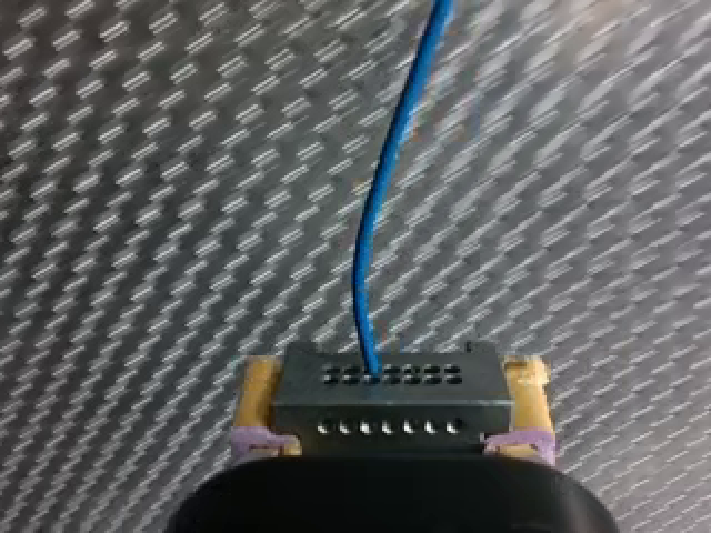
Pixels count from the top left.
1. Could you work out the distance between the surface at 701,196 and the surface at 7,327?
Approximately 0.336 metres.
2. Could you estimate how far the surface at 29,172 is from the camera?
Approximately 0.298 metres.
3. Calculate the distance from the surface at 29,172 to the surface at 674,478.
Approximately 0.378 metres.
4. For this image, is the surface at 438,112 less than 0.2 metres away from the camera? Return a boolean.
False
